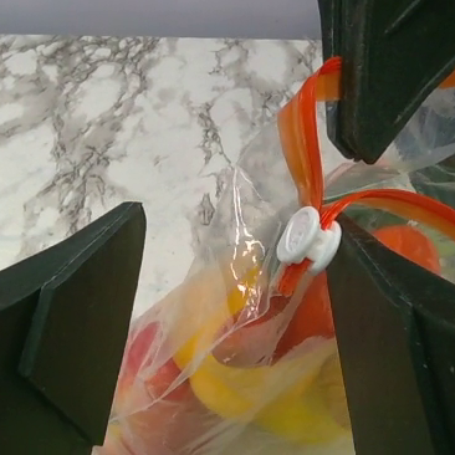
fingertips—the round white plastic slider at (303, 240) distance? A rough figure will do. 3cm
